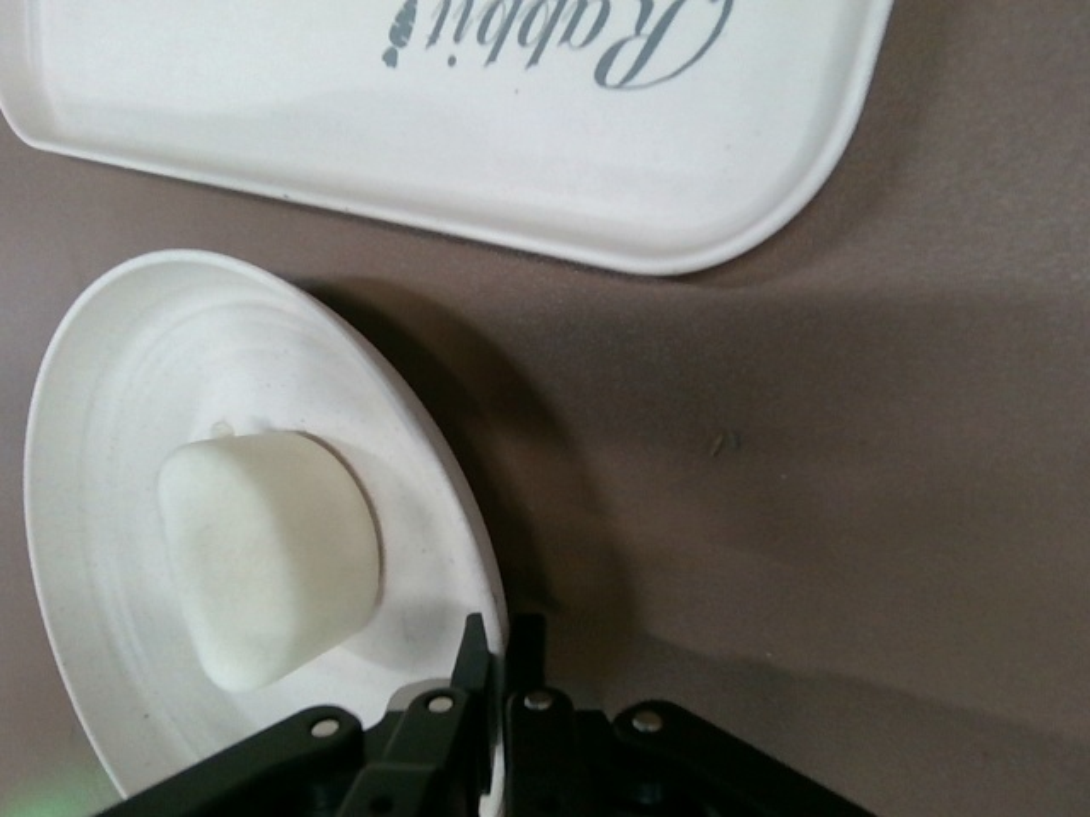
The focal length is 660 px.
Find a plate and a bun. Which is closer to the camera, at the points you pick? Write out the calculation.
Plate: pixel (121, 392), depth ~ 20.9 cm
Bun: pixel (269, 560), depth ~ 15.4 cm
Depths: 15.4 < 20.9
Closer: bun
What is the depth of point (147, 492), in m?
0.223
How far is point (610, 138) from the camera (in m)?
0.139
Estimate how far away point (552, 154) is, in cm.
14.7
